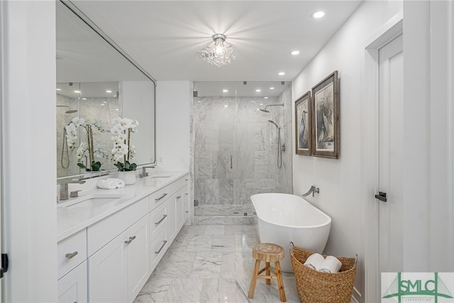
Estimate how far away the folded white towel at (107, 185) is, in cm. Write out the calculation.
Opposite edges: (96, 183), (116, 185)
True size ≈ 19.0 cm
Size in the image = √((116 − 96)² + (185 − 183)²) = 20 px
Focal length ≈ 230 px
Depth = focal length × true size ÷ size in the image = 230 × 19.0 ÷ 20 = 218.5 cm
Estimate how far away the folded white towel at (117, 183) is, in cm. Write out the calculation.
Opposite edges: (109, 182), (125, 182)
True size ≈ 15.9 cm
Size in the image = 125 − 109 = 16 px
Depth = focal length × true size ÷ size in the image = 230 × 15.9 ÷ 16 = 228.6 cm
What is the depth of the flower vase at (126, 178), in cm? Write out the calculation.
Opposite edges: (117, 177), (136, 177)
True size ≈ 20.7 cm
Size in the image = 136 − 117 = 19 px
Depth = focal length × true size ÷ size in the image = 230 × 20.7 ÷ 19 = 250.6 cm
